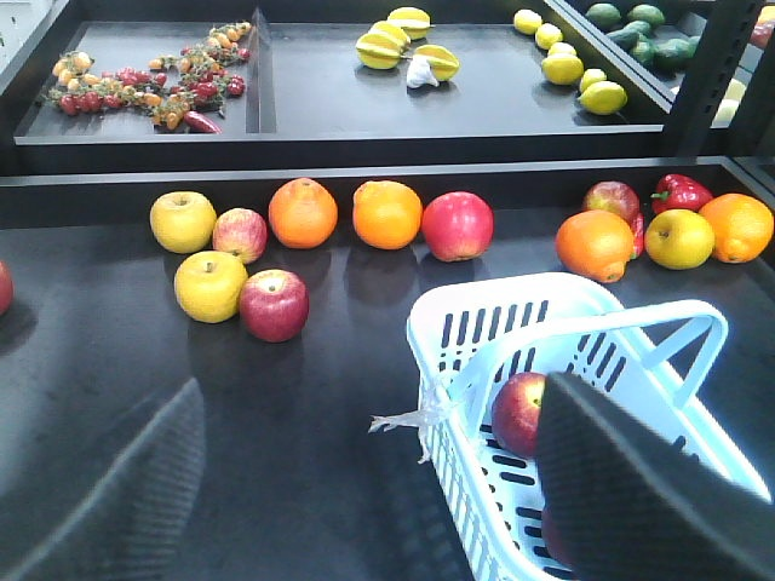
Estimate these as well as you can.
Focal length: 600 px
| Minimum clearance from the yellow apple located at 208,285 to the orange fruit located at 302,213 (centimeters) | 9.4 |
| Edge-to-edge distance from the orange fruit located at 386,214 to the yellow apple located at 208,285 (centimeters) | 16.6 |
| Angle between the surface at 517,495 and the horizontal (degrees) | 2 |
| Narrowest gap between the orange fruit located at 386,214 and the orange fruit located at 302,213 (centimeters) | 1.9 |
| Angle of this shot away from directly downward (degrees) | 47 |
